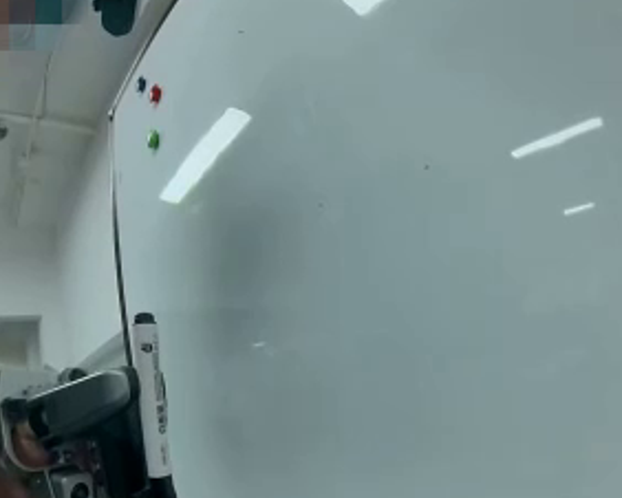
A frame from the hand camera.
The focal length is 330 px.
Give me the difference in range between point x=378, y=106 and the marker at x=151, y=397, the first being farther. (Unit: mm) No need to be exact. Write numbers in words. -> Sixty-two millimetres
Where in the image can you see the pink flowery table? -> Pink flowery table not found
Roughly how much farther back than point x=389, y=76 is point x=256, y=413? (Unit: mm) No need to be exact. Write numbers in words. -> Forty-four millimetres
